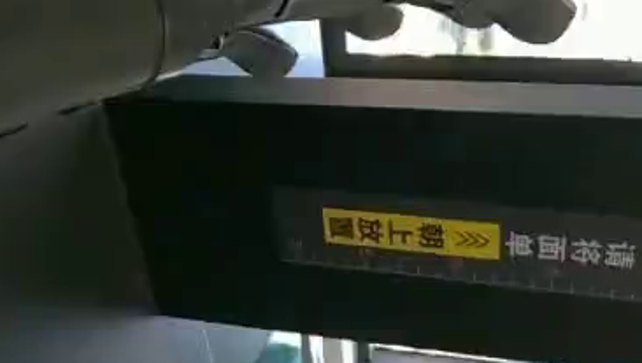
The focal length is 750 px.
(1) the spot at (292, 300) further from lens than the spot at (323, 107)
Return JSON.
Solution: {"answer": true}
(2) What's the camera's distance to the spot at (234, 188)? I need it in meters. Return JSON.
Solution: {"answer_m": 0.418}
(3) What's the depth of the spot at (418, 307) in this frame? I need it in meters. Return JSON.
Solution: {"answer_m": 0.412}
(4) How much depth separates the spot at (404, 137) from the spot at (227, 309)? I need it in meters. Return JSON.
Solution: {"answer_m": 0.090}
(5) how far between the spot at (227, 309) and the spot at (455, 149)
I need it in meters. Return JSON.
Solution: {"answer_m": 0.180}
(6) is the camera less than 0.2 meters away from the spot at (455, 149)
Return JSON.
Solution: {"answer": false}
(7) How much distance lies between the spot at (234, 188) and the spot at (418, 307), point to point? I need it in meters. Return JSON.
Solution: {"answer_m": 0.120}
